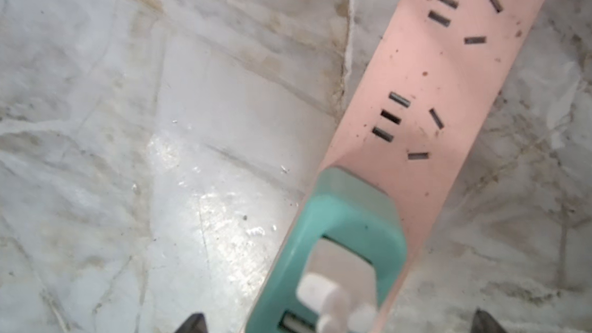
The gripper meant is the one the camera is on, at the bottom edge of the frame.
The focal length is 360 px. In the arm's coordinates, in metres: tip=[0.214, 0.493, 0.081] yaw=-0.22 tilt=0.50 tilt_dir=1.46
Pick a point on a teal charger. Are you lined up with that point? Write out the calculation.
Teal charger: at (352, 209)
Spot straight below the gripper: (349, 260)
Gap right in the image ≈ 0.002 m
Gap up in the image ≈ 0.032 m
Image right, in the arm's axes = (cos(yaw), sin(yaw)) = (cos(-0.22), sin(-0.22)) = (0.976, -0.218)
Image up, in the arm's axes = (-sin(yaw), cos(yaw)) = (0.218, 0.976)
Move = gap right * image right + gap up * image up = 0.002 * (0.976, -0.218) + 0.032 * (0.218, 0.976) = (0.009, 0.031) m
New position = tip + move = (0.214, 0.493) + (0.009, 0.031) = (0.223, 0.524) m
Length of the move = sqrt(0.009^2 + 0.031^2) = 0.032 m
Lined up (within 0.02 m)? 0.032 >= 0.02, so no
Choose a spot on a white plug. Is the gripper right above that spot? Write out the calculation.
White plug: at (324, 285)
Spot straight below the gripper: (349, 260)
Gap right in the image ≈ -0.003 m
Gap up in the image ≈ 0.019 m (measured in the arm's xy plane; from this camera angle, the point appears below the landing spot)
Image right, in the arm's axes = (cos(yaw), sin(yaw)) = (cos(-0.22), sin(-0.22)) = (0.976, -0.218)
Image up, in the arm's axes = (-sin(yaw), cos(yaw)) = (0.218, 0.976)
Move = gap right * image right + gap up * image up = -0.003 * (0.976, -0.218) + 0.019 * (0.218, 0.976) = (0.001, 0.019) m
New position = tip + move = (0.214, 0.493) + (0.001, 0.019) = (0.215, 0.512) m
Length of the move = sqrt(0.001^2 + 0.019^2) = 0.019 m
Lined up (within 0.02 m)? 0.019 < 0.02, so yes
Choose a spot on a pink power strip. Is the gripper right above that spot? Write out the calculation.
Pink power strip: at (472, 33)
Spot straight below the gripper: (349, 260)
Gap right in the image ≈ 0.042 m
Gap up in the image ≈ 0.082 m
Image right, in the arm's axes = (cos(yaw), sin(yaw)) = (cos(-0.22), sin(-0.22)) = (0.976, -0.218)
Image up, in the arm's axes = (-sin(yaw), cos(yaw)) = (0.218, 0.976)
Move = gap right * image right + gap up * image up = 0.042 * (0.976, -0.218) + 0.082 * (0.218, 0.976) = (0.059, 0.071) m
New position = tip + move = (0.214, 0.493) + (0.059, 0.071) = (0.273, 0.564) m
Length of the move = sqrt(0.059^2 + 0.071^2) = 0.092 m
Lined up (within 0.02 m)? 0.092 >= 0.02, so no
